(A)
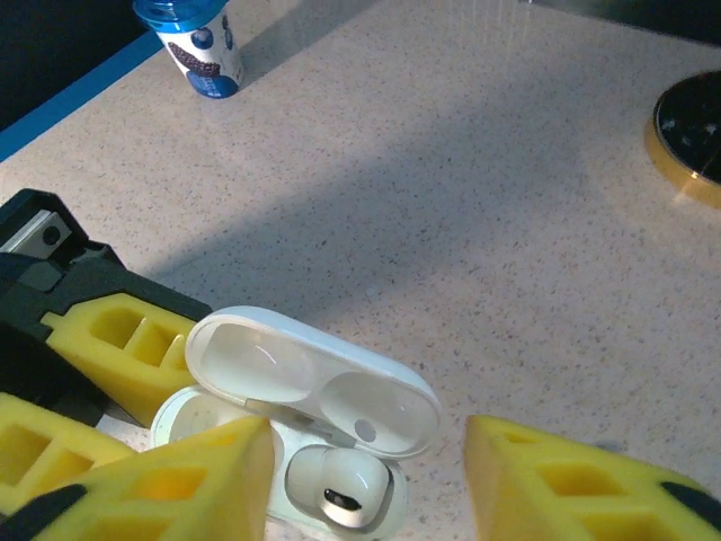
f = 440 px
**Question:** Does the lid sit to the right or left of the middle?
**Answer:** left

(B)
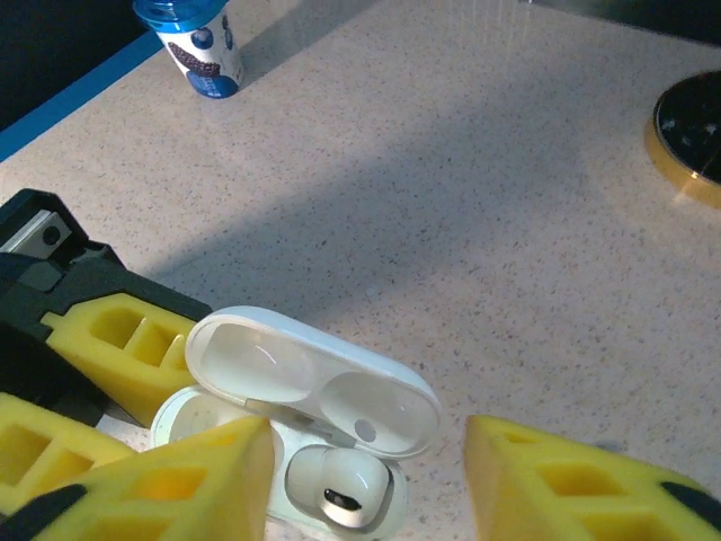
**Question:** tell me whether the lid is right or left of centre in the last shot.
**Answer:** left

